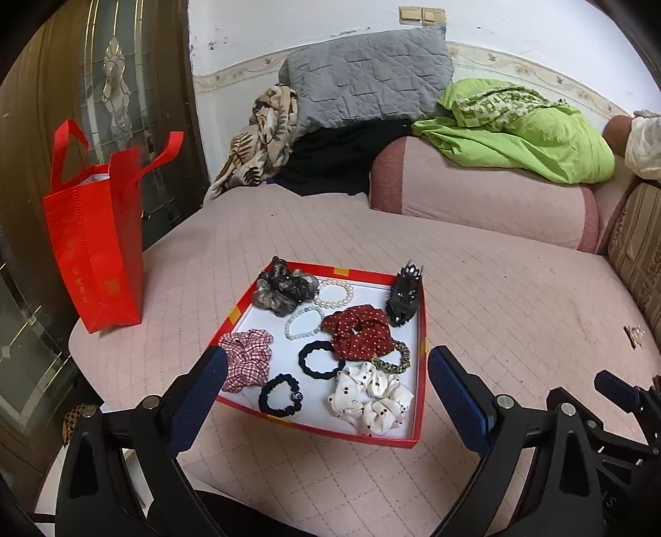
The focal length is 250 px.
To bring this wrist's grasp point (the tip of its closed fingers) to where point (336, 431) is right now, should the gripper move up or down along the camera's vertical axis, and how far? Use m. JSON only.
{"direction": "down", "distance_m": 0.114}

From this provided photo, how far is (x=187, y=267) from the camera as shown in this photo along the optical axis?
0.49 m

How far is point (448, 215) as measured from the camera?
64.2 cm

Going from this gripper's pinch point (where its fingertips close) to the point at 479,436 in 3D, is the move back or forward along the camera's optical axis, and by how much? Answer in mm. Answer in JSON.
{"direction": "back", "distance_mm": 73}

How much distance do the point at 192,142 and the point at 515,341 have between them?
4.449ft

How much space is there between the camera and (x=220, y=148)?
3.588ft

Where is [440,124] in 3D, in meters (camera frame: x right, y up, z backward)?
(0.337, 0.461, -0.619)

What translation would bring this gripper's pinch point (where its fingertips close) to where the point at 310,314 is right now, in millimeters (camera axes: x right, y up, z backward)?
(-27, -20, -235)

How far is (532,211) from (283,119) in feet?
2.73

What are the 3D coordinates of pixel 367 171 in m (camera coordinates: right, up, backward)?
(0.118, 0.323, -0.729)

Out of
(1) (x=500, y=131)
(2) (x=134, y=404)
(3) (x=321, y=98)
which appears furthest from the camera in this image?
(3) (x=321, y=98)

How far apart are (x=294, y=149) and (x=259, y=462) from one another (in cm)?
85.9

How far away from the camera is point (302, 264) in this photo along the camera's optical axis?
432 millimetres

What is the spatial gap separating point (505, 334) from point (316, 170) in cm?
67.8

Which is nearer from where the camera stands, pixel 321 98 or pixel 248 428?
pixel 248 428

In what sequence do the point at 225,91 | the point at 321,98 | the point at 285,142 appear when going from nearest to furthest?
the point at 321,98 → the point at 285,142 → the point at 225,91

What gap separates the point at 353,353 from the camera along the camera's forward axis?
0.907 ft

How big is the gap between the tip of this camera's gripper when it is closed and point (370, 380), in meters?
0.15

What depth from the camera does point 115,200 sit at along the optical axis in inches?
9.99

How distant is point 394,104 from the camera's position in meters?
0.65

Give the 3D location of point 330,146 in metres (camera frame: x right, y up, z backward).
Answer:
(0.005, 0.412, -0.733)

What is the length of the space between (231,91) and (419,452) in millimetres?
1349

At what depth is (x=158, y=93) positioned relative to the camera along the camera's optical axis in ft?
2.25

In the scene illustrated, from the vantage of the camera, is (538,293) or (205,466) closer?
(205,466)

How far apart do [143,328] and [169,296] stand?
8.6cm

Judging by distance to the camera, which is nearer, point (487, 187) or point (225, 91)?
point (487, 187)

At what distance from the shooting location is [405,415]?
23.5 centimetres
